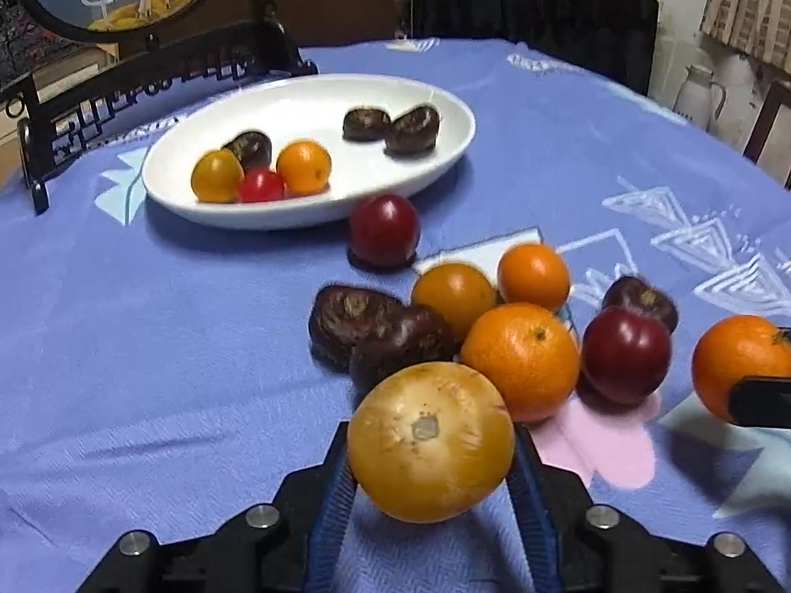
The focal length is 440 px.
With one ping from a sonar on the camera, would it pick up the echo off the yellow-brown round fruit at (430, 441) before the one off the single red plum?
Yes.
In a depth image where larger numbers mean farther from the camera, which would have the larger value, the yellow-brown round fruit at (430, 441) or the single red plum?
The single red plum.
